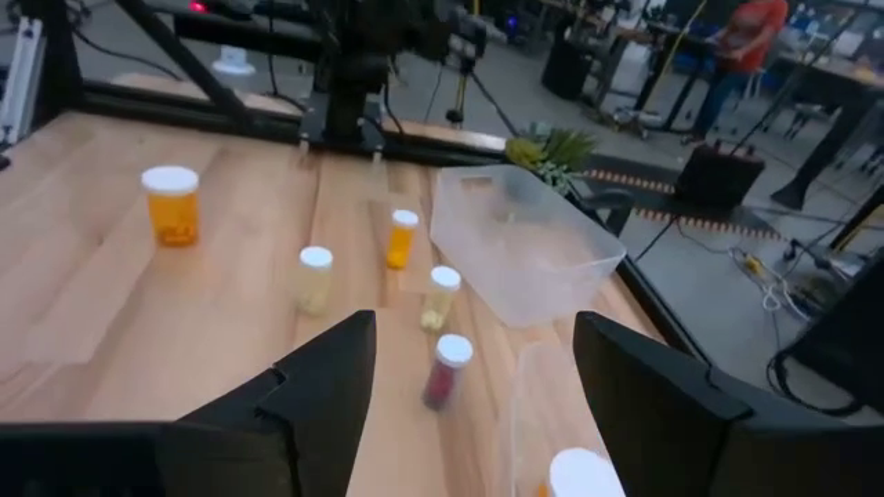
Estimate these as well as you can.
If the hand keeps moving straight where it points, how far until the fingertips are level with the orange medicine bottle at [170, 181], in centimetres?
29.4 centimetres

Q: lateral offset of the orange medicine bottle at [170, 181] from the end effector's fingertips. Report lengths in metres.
left 0.251 metres

